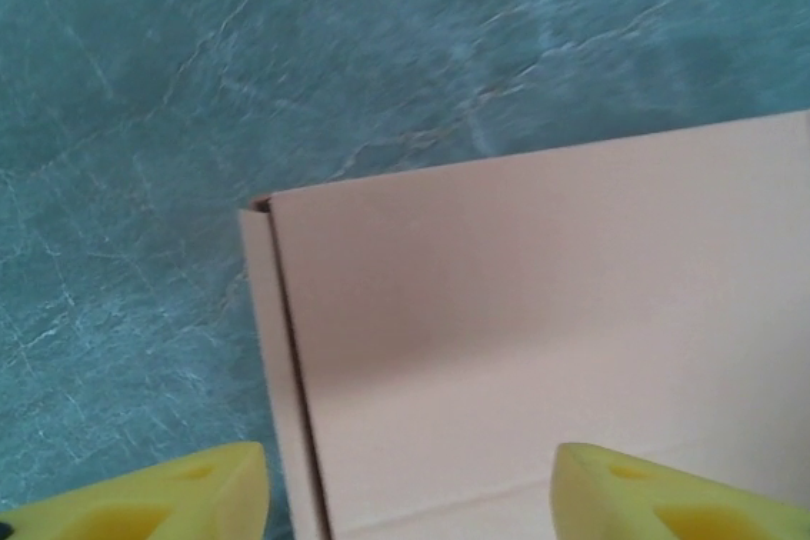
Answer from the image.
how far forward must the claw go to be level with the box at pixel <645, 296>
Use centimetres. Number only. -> 5.2
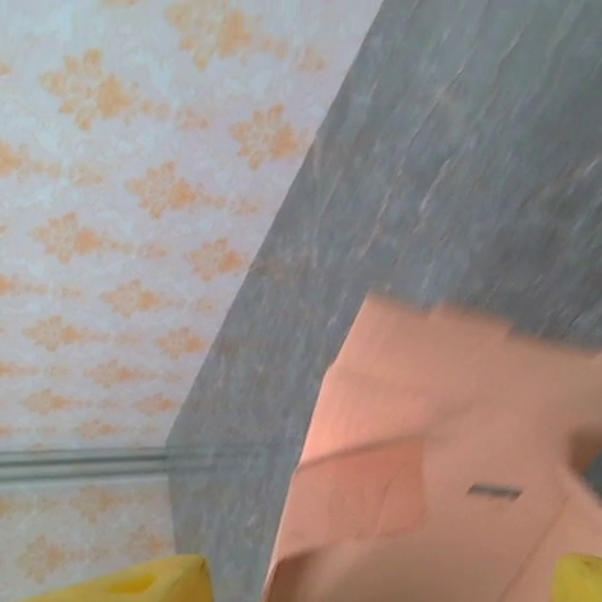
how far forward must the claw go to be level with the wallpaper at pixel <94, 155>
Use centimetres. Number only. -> 38.4
